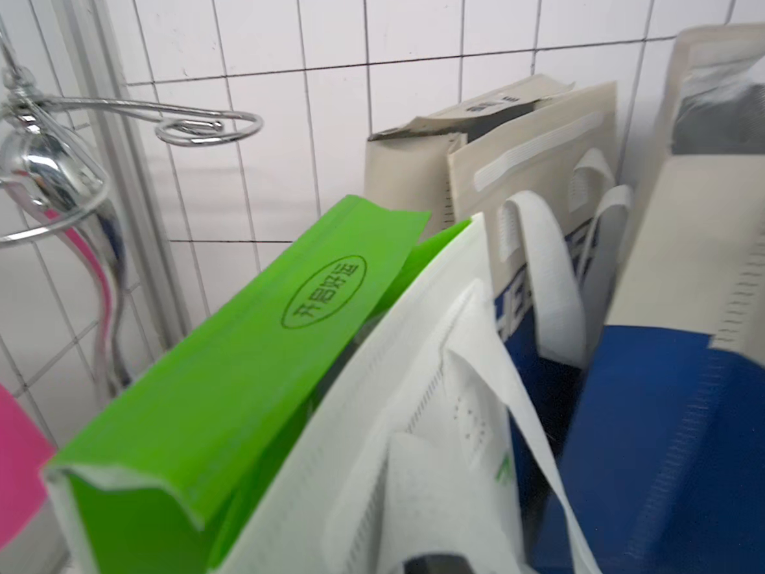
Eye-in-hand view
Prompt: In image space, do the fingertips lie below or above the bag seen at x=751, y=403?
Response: Below

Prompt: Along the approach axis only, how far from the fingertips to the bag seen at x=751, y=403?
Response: 0.070 meters

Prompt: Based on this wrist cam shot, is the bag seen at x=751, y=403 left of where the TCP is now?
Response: No

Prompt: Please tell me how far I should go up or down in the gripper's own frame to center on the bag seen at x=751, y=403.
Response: Down by 0.040 meters

